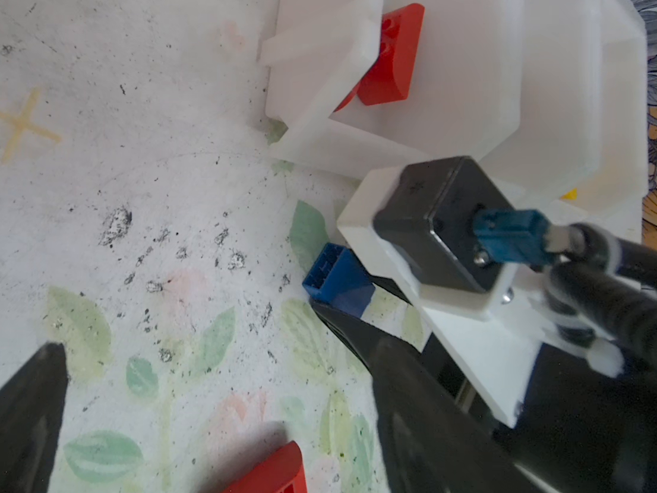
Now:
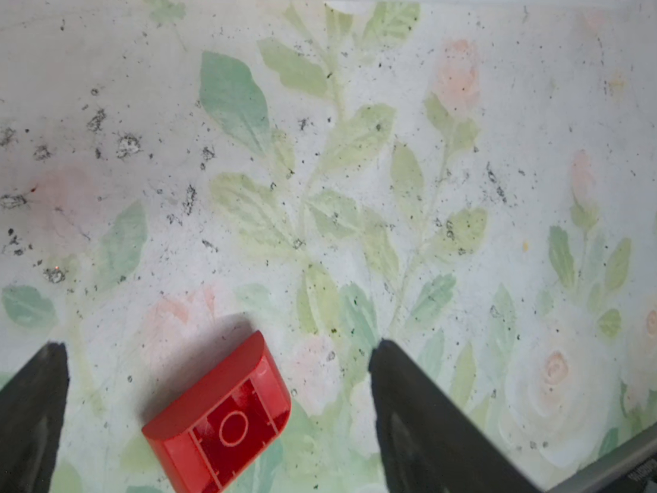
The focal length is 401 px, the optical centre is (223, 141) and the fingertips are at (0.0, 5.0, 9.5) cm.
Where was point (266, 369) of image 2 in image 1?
[302, 478]
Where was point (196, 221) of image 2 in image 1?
[267, 333]
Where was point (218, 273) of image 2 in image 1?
[272, 382]
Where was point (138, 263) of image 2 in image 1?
[222, 359]
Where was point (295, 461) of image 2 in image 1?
out of view
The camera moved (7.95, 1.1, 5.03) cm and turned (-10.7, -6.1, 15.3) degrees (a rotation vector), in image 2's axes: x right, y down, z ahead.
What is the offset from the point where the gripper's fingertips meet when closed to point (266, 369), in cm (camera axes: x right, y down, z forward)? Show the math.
Match in image 1: (302, 478)
Lens distortion: small
Corrected for the turn = (302, 478) rotated by (10.7, 6.1, -15.3) degrees = (405, 342)
Disparity in x = 405 − 266 = 139 px
Pixels from centre = 405 − 223 = 182 px
Depth = (focal length × move right − pixels from centre × move ahead) ÷ disparity = (401 × 7.95 − 182 × 5.03) ÷ 139 = (3187.95 − 915.46) ÷ 139 = 2272.49 ÷ 139 = 16.3 cm
Right of the camera ≈ 1.8 cm
Down from the camera ≈ 8.6 cm
Offset = (right, down, depth) − fingertips = (1.8, 8.6, 16.3) − (0.0, 5.0, 9.5) = (1.8, 3.6, 6.8) cm
Would the fingertips close on that exact spot? no
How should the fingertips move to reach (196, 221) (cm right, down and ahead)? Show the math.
Match in image 1: (267, 333)
Lens distortion: small
Corrected for the turn = (267, 333) rotated by (10.7, 6.1, -15.3) degrees = (344, 229)
Disparity in x = 344 − 196 = 148 px
Pixels from centre = 344 − 223 = 121 px
Depth = (focal length × move right − pixels from centre × move ahead) ÷ disparity = (401 × 7.95 − 121 × 5.03) ÷ 148 = (3187.95 − 608.63) ÷ 148 = 2579.32 ÷ 148 = 17.4 cm
Right of the camera ≈ -1.2 cm
Down from the camera ≈ 3.2 cm
Offset = (right, down, depth) − fingertips = (-1.2, 3.2, 17.4) − (0.0, 5.0, 9.5) = (-1.2, -1.8, 7.9) cm
Would the fingertips close on that exact spot? no
